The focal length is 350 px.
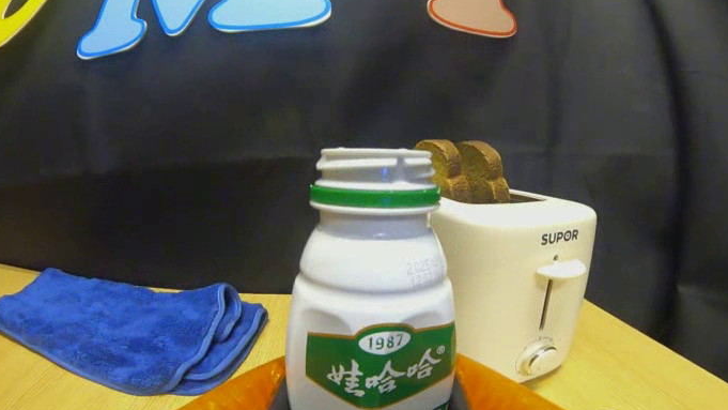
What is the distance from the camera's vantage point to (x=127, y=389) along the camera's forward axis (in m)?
0.193

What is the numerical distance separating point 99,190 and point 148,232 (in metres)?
0.099

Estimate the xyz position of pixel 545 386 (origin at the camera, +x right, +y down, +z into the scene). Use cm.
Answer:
(15.5, 17.5, 22.2)

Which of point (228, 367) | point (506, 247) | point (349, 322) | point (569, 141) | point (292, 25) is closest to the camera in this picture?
point (349, 322)

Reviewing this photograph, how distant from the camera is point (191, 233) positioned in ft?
1.288

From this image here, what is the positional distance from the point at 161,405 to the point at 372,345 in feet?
0.799

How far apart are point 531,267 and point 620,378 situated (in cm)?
18.6

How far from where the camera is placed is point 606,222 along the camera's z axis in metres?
0.454

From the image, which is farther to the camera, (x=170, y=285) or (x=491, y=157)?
(x=170, y=285)

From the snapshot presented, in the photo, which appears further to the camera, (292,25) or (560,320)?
(292,25)

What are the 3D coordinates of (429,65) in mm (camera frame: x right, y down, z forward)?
(83, -200, 396)

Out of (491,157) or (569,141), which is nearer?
(491,157)

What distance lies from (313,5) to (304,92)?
129 millimetres

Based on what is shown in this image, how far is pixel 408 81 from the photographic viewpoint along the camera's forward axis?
396 millimetres

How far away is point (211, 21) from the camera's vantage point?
0.330 meters

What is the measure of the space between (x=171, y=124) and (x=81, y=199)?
0.190 metres

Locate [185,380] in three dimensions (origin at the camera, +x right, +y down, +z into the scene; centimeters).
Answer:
(-15.0, 16.6, 22.2)

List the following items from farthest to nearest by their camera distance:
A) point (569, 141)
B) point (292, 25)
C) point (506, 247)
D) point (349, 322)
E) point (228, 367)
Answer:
point (569, 141), point (292, 25), point (228, 367), point (506, 247), point (349, 322)

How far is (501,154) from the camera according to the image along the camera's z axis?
44.0cm

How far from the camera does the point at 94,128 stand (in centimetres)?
33.6

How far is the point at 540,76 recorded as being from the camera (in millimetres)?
423

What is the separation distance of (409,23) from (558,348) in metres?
0.435

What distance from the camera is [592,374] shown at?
224mm
